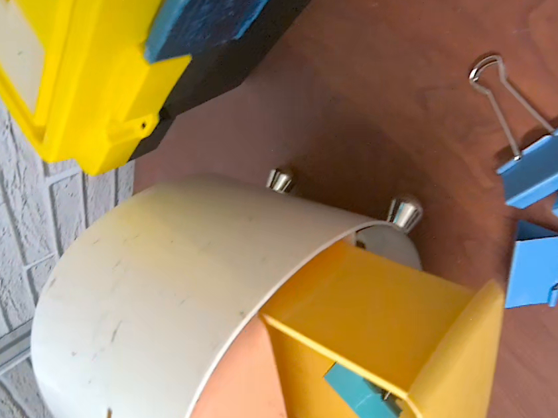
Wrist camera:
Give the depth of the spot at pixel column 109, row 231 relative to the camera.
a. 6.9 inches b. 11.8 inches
b

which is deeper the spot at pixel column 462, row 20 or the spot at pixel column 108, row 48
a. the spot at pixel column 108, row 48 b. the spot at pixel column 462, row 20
b

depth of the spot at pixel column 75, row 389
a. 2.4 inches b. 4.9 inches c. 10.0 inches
c

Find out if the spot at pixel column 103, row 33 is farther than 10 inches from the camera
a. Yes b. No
b

